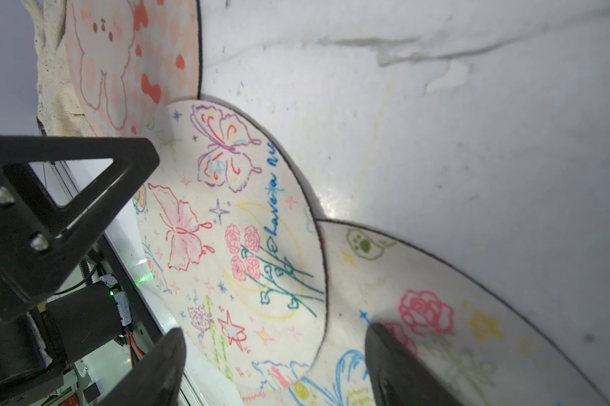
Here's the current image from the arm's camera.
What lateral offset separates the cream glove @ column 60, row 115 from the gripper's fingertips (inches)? 8.9 inches left
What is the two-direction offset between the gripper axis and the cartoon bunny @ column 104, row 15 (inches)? 4.8 inches left, then 4.8 inches up
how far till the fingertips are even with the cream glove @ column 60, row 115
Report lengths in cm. ~20.2 centimeters
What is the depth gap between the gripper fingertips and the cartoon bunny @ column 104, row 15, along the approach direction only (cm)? ~14.4 centimeters
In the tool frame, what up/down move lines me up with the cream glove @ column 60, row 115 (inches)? 2.0 inches up
